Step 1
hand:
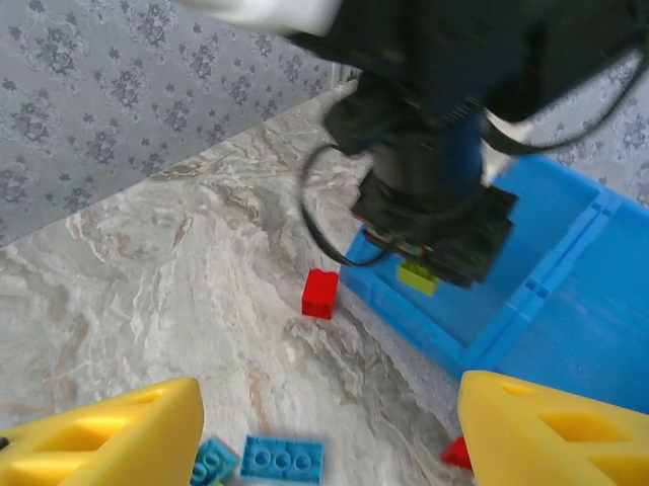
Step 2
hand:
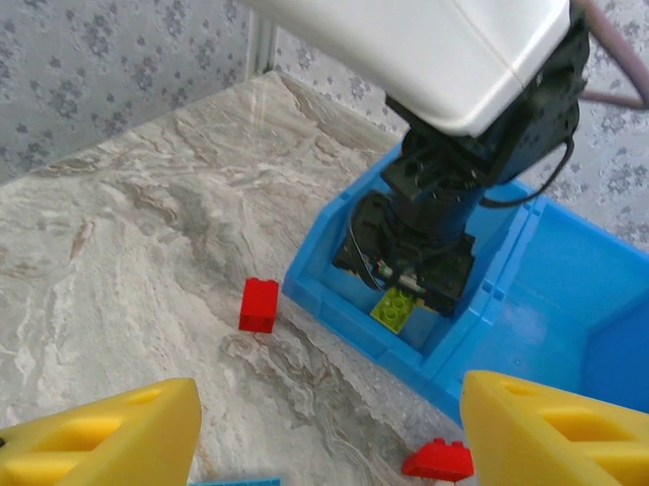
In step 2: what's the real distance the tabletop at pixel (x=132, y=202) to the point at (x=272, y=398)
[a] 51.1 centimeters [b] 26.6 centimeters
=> [b]
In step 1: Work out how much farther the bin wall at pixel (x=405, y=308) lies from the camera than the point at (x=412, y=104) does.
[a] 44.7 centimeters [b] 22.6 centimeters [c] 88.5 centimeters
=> [b]
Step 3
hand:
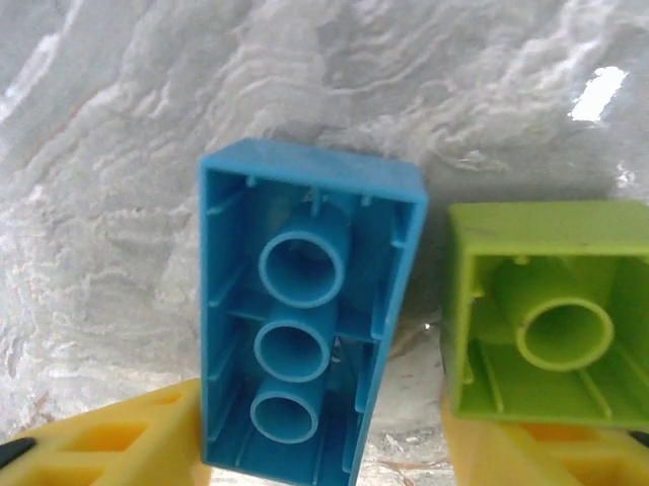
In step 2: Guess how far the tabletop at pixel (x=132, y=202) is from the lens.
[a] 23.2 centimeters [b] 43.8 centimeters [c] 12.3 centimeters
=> [b]
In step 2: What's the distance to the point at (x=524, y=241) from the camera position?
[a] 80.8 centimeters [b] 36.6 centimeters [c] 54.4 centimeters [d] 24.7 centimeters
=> [b]
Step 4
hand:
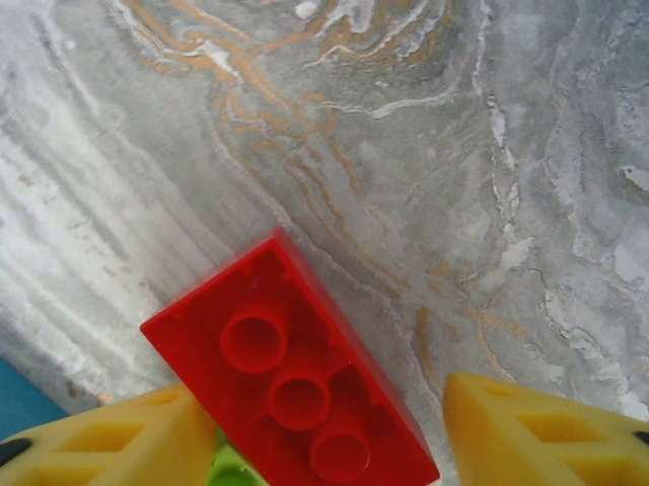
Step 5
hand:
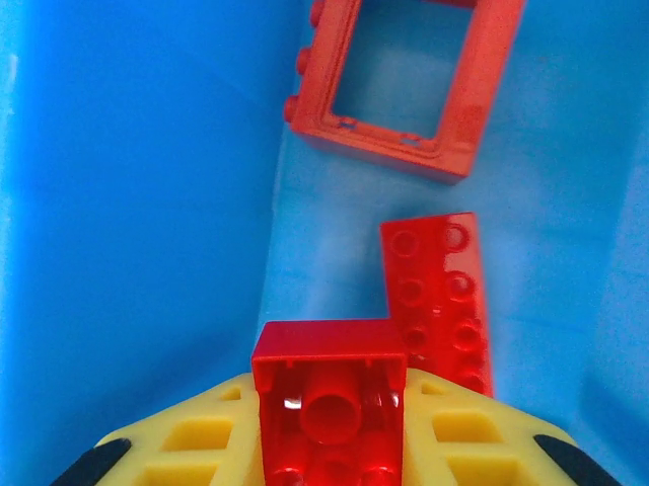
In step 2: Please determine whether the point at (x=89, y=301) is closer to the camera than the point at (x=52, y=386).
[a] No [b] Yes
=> [a]
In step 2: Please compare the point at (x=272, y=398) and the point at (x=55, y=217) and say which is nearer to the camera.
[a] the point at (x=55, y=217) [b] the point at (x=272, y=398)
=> [b]
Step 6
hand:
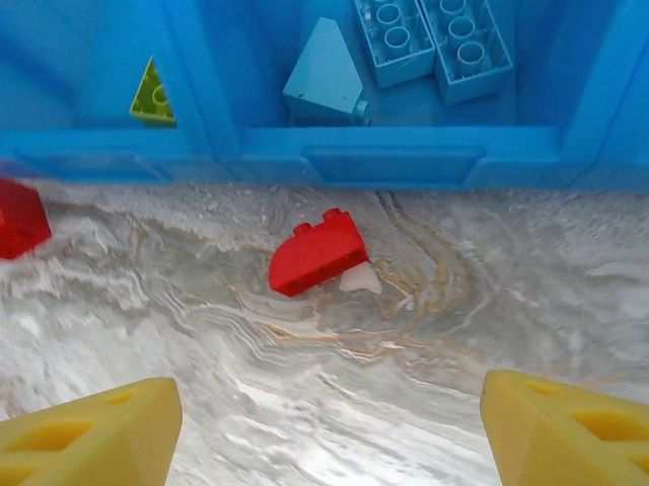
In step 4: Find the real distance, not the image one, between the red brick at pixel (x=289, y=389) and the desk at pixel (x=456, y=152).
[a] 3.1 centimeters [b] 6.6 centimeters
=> [b]
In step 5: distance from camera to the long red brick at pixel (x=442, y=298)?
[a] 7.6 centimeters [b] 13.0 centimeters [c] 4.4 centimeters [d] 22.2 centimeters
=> [b]
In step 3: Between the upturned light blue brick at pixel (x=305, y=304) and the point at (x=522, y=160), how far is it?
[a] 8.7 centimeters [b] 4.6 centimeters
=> [b]
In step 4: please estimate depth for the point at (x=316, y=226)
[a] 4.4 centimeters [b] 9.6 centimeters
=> [b]
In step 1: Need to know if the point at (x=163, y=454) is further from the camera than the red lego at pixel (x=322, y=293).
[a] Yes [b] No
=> [b]
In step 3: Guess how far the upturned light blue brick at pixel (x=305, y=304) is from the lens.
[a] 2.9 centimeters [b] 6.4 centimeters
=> [b]
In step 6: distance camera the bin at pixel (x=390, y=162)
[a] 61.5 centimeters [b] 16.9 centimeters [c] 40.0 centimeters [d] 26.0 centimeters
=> [b]
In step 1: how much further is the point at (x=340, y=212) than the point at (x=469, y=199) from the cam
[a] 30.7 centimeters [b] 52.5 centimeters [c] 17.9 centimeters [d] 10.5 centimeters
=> [a]
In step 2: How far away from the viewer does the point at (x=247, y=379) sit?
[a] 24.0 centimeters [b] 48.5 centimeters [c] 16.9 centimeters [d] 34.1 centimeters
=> [d]
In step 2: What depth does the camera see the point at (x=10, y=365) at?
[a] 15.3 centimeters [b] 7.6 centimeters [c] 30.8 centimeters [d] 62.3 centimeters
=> [c]
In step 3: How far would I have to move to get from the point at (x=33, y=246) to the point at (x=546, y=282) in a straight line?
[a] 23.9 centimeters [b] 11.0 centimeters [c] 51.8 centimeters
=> [b]
